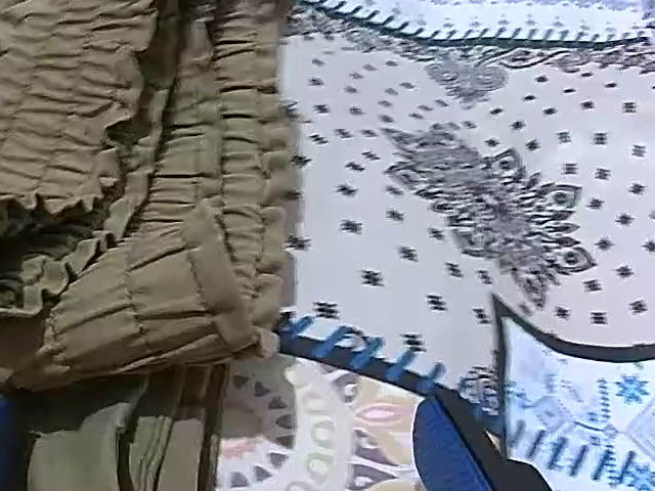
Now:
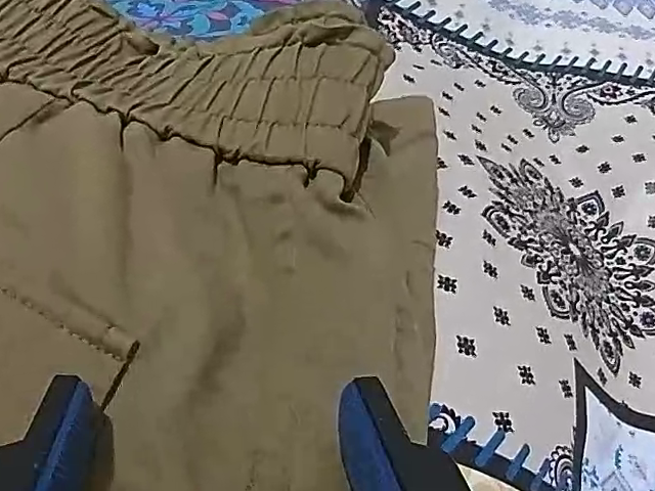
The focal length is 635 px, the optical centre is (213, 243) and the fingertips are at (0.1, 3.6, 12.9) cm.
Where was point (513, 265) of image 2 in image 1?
[420, 211]
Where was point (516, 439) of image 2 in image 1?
[428, 358]
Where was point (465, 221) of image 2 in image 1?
[368, 177]
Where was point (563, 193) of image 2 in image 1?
[478, 153]
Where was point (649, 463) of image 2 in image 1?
[584, 387]
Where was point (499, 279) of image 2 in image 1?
[405, 223]
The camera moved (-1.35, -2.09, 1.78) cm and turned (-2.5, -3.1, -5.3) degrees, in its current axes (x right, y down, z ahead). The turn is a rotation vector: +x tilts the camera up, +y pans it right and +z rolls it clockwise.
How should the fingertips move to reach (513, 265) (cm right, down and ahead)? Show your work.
Same point in image 1: (420, 211)
Lens distortion: noticeable, but triangulation still works here
With the camera's turn undone = (420, 211) rotated by (2.5, 3.1, 5.3) degrees = (463, 204)
Disparity in y = 204 - 265 = -61 px
Pixels from centre = 204 - 243 = -39 px
Depth = (focal length · move down - pixels from centre · move ahead) / disparity = (635 · (-2.09) - (-39) · 1.78) / (-61) = (-1327.15 - (-69.42)) / (-61) = -1257.73 / (-61) = 20.6 cm
Right of the camera ≈ 10.5 cm
Down from the camera ≈ 0.8 cm
From the fingertips = (right, down, depth) - fingertips = (10.5, 0.8, 20.6) - (0.1, 3.6, 12.9) = (10.4, -2.8, 7.7) cm
Would closing now pinch that exact spot? no
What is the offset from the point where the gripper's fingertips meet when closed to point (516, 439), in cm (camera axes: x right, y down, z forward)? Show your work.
Same point in image 1: (428, 358)
Lens distortion: too large to triangulate
Estimated depth ≈ 14.7 cm
Right of the camera ≈ 7.9 cm
Down from the camera ≈ 5.1 cm
From the fingertips = (right, down, depth) - fingertips = (7.9, 5.1, 14.7) - (0.1, 3.6, 12.9) = (7.8, 1.5, 1.8) cm
Would closing now pinch that exact spot? no
